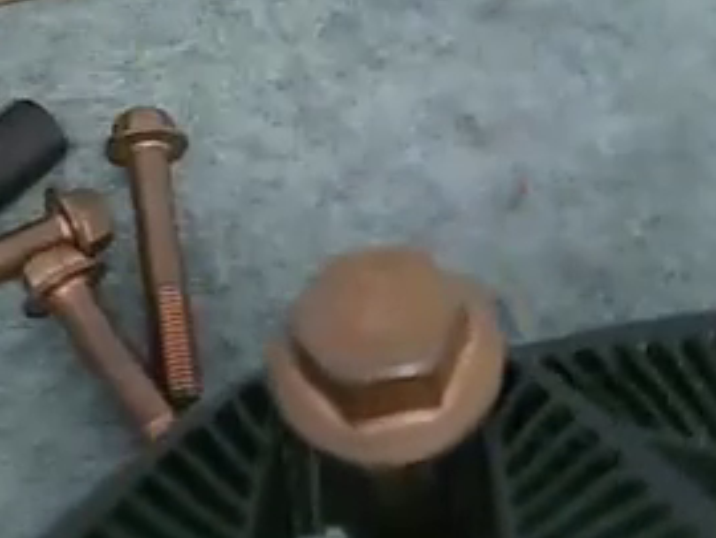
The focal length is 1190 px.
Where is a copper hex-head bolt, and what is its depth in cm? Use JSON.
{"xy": [385, 367], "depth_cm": 10.5}
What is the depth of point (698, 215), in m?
0.370
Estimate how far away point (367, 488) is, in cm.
11.3
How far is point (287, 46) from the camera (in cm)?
34.9
